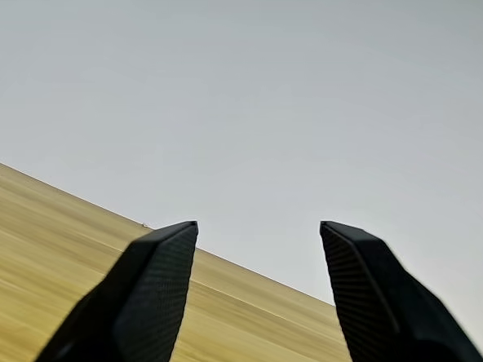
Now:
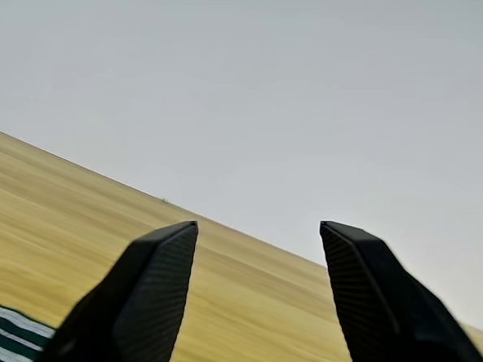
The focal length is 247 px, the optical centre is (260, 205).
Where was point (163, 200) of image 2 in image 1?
[143, 224]
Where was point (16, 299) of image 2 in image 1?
out of view
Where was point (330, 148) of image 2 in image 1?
[310, 177]
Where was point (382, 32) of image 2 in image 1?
[358, 71]
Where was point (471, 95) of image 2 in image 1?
[441, 131]
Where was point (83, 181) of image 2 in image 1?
[59, 205]
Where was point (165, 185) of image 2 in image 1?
[145, 209]
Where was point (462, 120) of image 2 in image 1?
[433, 153]
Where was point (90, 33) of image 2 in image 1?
[75, 58]
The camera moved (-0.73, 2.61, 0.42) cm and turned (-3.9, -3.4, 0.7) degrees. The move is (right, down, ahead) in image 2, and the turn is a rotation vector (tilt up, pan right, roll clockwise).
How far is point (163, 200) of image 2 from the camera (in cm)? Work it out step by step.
In image 1: (143, 224)
Lens distortion: small
Corrected for the turn = (143, 224) rotated by (3.9, 3.4, -0.7) degrees = (161, 208)
Disparity in y = 208 − 200 = 8 px, too small to triangulate
Depth ≈ 74.4 cm
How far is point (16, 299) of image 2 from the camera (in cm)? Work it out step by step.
In image 1: out of view, so can't triangulate
Depth ≈ 25.1 cm
